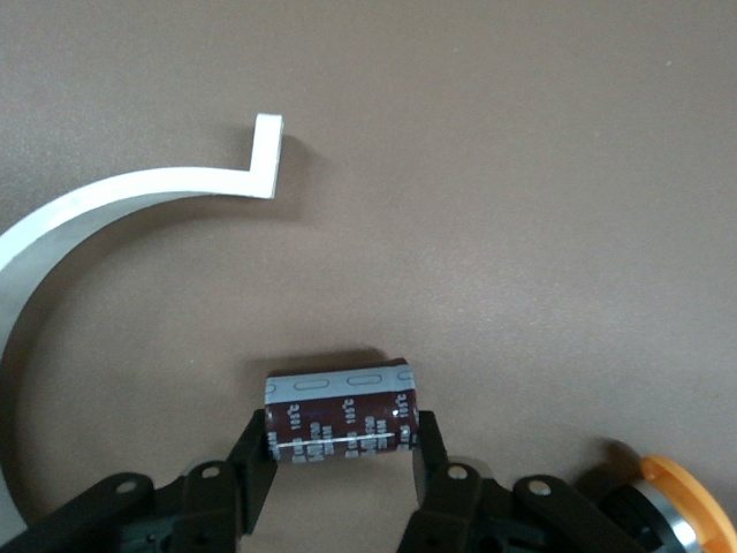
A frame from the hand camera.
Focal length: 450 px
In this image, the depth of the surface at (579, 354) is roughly 7 inches.
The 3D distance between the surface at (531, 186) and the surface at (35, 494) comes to 8 inches.
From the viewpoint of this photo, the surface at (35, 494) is 6 inches away.
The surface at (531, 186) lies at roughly 7 inches from the camera.
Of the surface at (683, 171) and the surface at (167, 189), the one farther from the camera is the surface at (683, 171).
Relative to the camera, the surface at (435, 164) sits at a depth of 6 inches.
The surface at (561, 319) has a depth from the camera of 7 inches.
